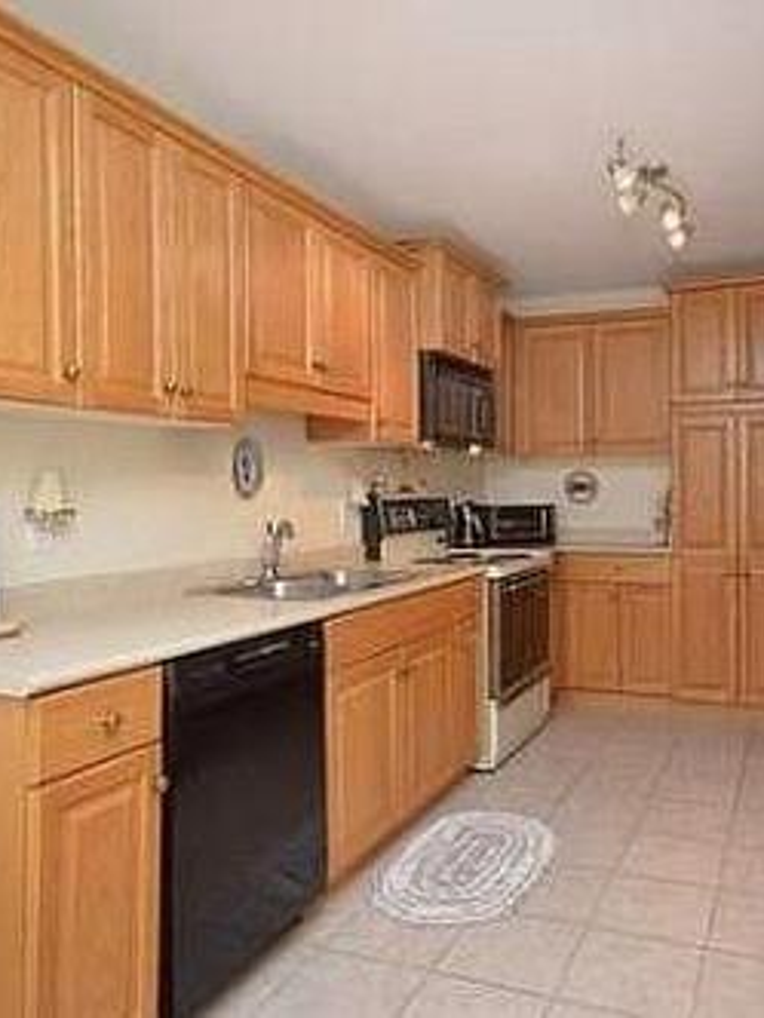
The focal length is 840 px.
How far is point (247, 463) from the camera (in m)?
3.115
